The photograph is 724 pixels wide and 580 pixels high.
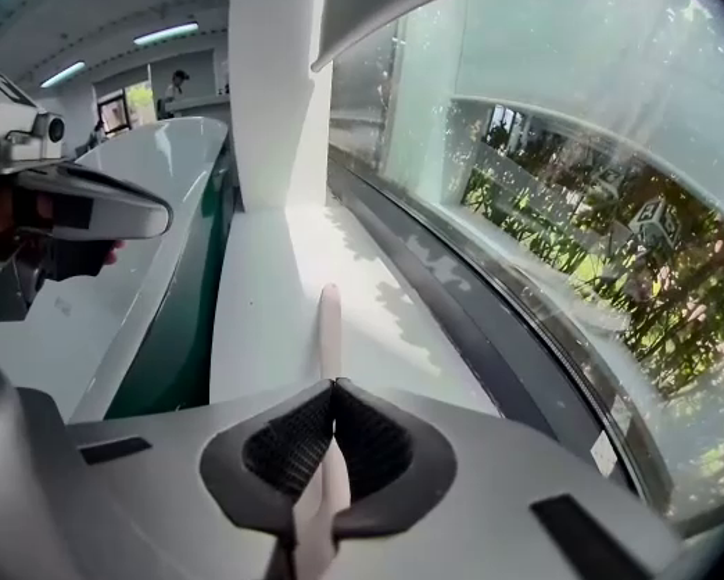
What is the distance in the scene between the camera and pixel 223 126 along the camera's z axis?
1.758 feet

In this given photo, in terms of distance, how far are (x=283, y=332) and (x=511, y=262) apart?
0.368 metres

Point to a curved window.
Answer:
(580, 222)

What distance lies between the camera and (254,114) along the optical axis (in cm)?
31.5

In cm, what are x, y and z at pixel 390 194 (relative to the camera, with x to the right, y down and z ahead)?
(7.5, -23.4, 49.4)

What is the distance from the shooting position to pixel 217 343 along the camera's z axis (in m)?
0.207

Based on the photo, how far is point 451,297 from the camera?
0.255 metres

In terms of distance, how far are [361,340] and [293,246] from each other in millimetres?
224

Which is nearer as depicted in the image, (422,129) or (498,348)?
(498,348)

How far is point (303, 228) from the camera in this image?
1.386 feet

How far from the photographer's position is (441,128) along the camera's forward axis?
0.488 meters

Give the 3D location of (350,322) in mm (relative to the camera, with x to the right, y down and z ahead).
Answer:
(-14, 41, 264)

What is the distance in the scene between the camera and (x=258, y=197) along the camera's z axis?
17.38 inches

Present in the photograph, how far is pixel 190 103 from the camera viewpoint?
70.2 centimetres

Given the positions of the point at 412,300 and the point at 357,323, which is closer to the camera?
the point at 357,323

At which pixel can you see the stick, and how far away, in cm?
[330,318], 25.9 cm

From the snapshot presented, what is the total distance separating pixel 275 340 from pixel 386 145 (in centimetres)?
73.1

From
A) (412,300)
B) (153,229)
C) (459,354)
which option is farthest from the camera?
(412,300)

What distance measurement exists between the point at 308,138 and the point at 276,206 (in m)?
0.183
